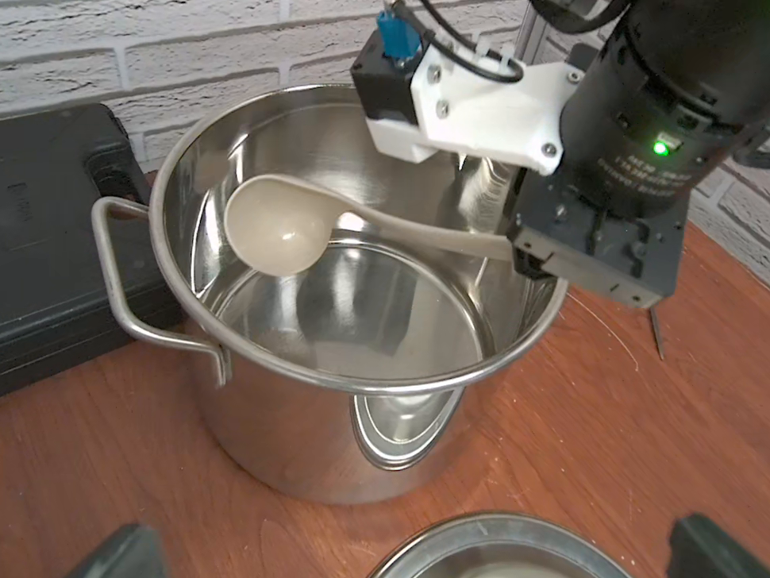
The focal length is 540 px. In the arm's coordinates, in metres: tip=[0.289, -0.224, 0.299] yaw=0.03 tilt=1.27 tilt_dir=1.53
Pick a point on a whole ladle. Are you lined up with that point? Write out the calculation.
Whole ladle: pixel (279, 213)
Going straight down, the gripper lands: below the image
Error right in the image ~ -0.060 m
Error up in the image ~ 0.234 m
Image right, in the arm's axes = (cos(yaw), sin(yaw)) = (cos(0.03), sin(0.03)) = (1.000, 0.030)
Image up, in the arm's axes = (-sin(yaw), cos(yaw)) = (-0.030, 1.000)
Move = error right * image right + error up * image up = -0.060 * (1.000, 0.030) + 0.234 * (-0.030, 1.000) = (-0.067, 0.232) m
Goal = tip + move = (0.289, -0.224) + (-0.067, 0.232) = (0.222, 0.008) m
Distance to move = sqrt((-0.067)**2 + 0.232**2) = 0.241 m
Lined up (within 0.02 m)? 0.241 >= 0.02, so no
